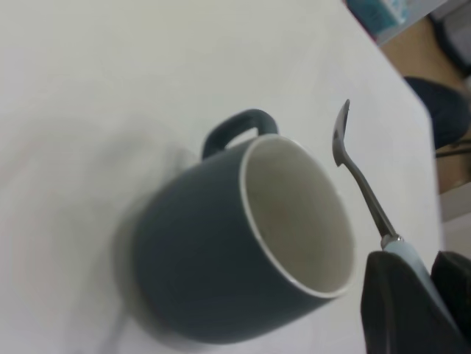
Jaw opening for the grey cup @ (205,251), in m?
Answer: I'd estimate 0.113 meters.
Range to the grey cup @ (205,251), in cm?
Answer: Estimated at 19.2 centimeters.
